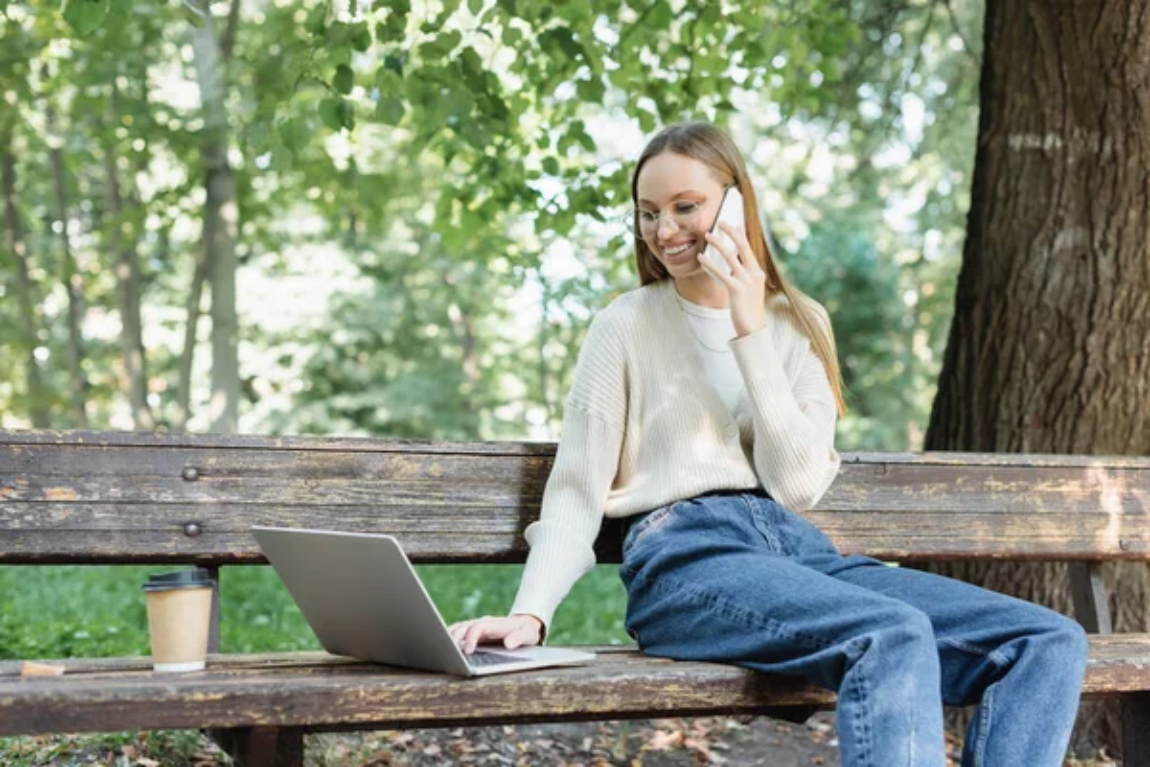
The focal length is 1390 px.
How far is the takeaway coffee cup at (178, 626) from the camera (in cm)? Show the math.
Edge pixels: (180, 570), (179, 672)
True size: about 17.8 cm
Size in pixels = sqrt((180 - 179)^2 + (672 - 570)^2) = 102 px
Distance = focal length * true size / size in pixels = 1390 * 17.8 / 102 = 242.6 cm
